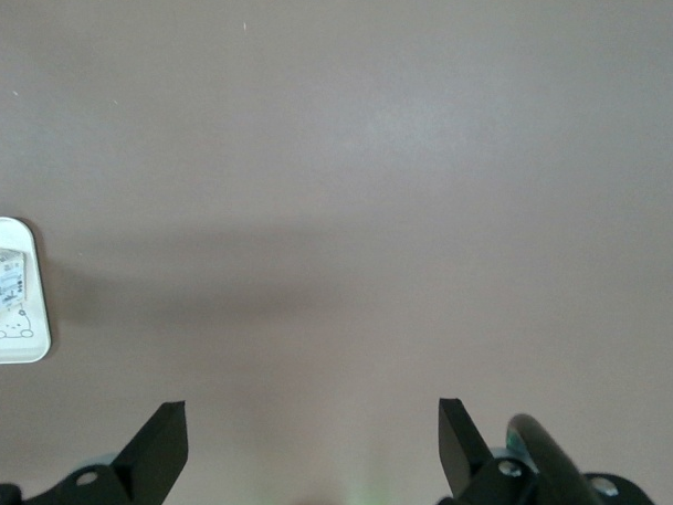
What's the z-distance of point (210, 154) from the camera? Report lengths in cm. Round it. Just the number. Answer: 59
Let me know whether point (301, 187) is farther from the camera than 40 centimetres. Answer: Yes
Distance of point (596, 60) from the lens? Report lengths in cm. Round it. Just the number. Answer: 56
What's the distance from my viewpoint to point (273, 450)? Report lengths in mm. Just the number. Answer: 682
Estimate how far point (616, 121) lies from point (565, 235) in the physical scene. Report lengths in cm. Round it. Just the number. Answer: 17
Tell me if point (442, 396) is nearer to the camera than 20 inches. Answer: No
